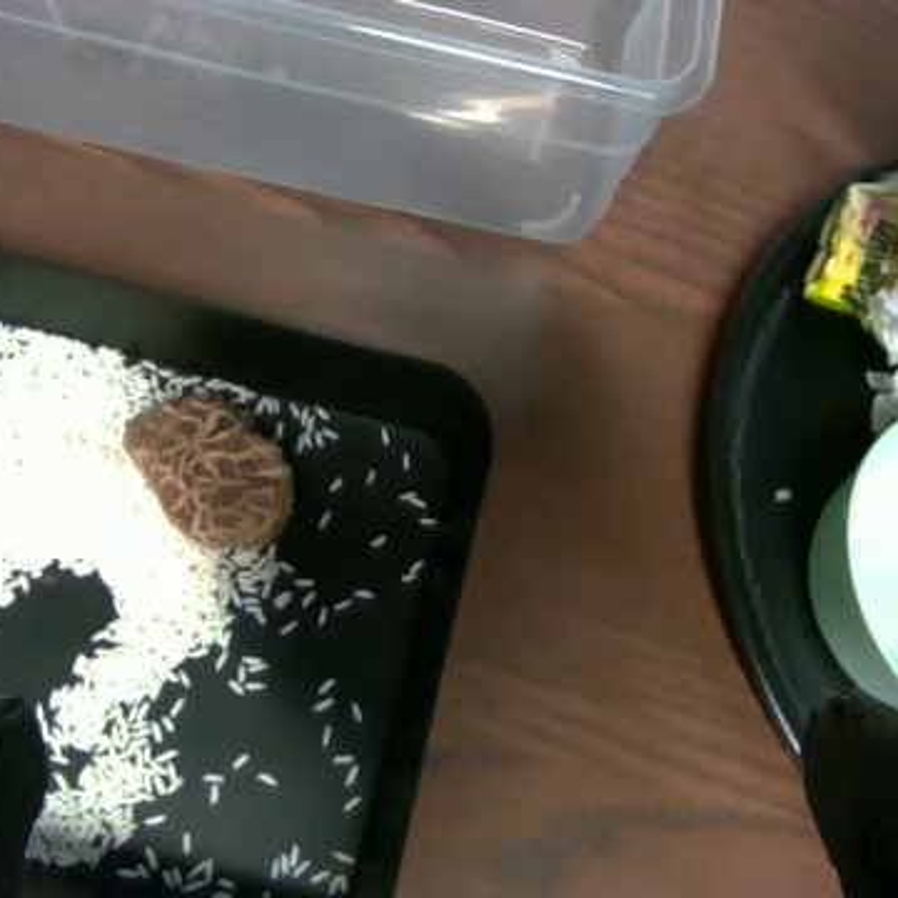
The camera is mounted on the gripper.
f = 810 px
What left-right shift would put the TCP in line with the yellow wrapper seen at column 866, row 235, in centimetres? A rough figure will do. Right 18 centimetres.
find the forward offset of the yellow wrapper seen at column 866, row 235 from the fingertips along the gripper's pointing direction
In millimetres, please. 256 millimetres.
